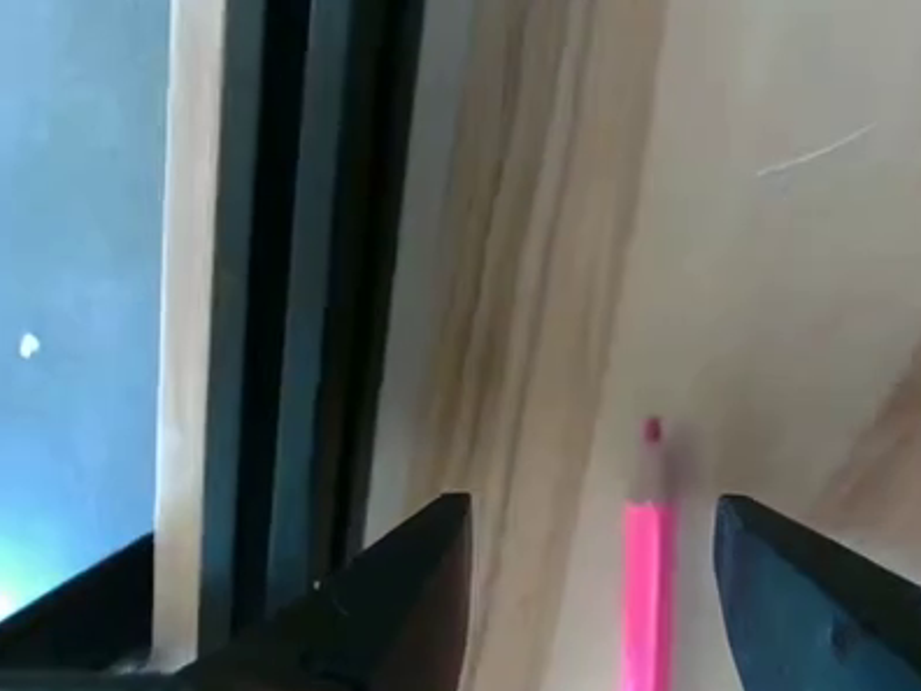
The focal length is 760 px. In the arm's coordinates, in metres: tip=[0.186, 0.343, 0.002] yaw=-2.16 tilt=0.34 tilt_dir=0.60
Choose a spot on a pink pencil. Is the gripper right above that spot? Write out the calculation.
Pink pencil: at (643, 640)
Where the gripper would land: (623, 506)
Error right in the picture ≈ 0.003 m
Error up in the picture ≈ -0.023 m
Picture right, in the arm's axes = (cos(yaw), sin(yaw)) = (cos(-2.16), sin(-2.16)) = (-0.556, -0.831)
Picture up, in the arm's axes = (-sin(yaw), cos(yaw)) = (0.831, -0.556)
Move = error right × picture right + error up × picture up = 0.003 × (-0.556, -0.831) + (-0.023) × (0.831, -0.556) = (-0.021, 0.010) m
Target = tip + move = (0.186, 0.343) + (-0.021, 0.010) = (0.165, 0.353) m
Length of the move = √((-0.021)² + 0.010²) = 0.023 m
Lined up (within 0.02 m)? 0.023 ≥ 0.02, so no
